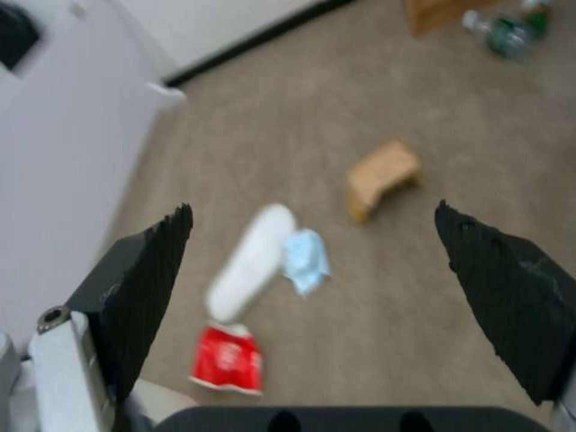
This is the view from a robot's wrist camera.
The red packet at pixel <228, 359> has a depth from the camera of 24.2in.
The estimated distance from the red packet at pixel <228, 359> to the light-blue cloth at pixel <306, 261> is 9.0in.
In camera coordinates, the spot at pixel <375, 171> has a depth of 24.8in.
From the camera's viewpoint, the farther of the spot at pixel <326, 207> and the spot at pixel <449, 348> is the spot at pixel <326, 207>.
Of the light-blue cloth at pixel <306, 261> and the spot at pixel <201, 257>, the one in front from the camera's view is the light-blue cloth at pixel <306, 261>.
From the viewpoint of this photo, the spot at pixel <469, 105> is 27.3in away.
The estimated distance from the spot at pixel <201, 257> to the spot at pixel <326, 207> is 14.6in.
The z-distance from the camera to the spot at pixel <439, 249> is 22.5in.
